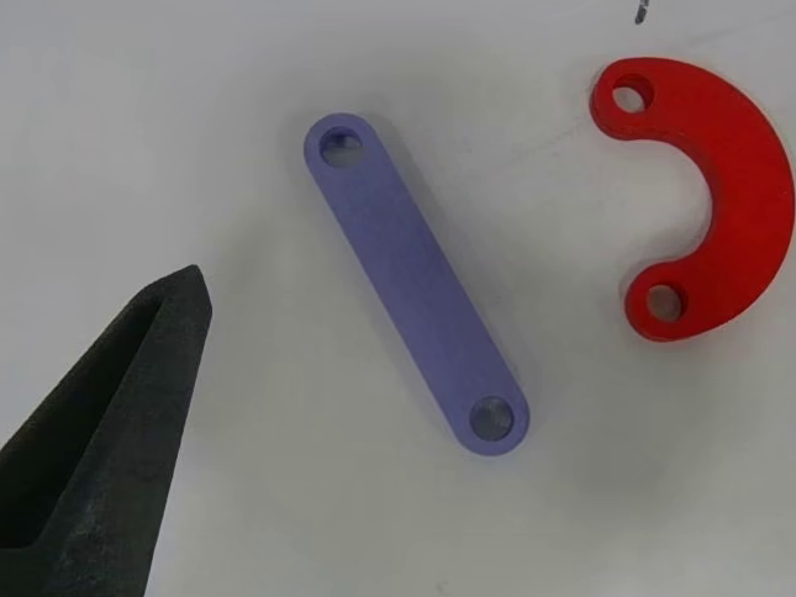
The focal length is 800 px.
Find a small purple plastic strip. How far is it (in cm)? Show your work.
Pixel: (416, 283)
Edges: (325, 116), (508, 450)
Apparent size = sqrt((508 - 325)^2 + (450 - 116)^2) = 381 px
True size: about 8.8 cm
Depth = focal length * true size / apparent size = 800 * 8.8 / 381 = 18.5 cm
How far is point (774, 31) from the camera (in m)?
0.20
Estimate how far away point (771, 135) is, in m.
0.19
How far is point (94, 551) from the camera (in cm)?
8.0
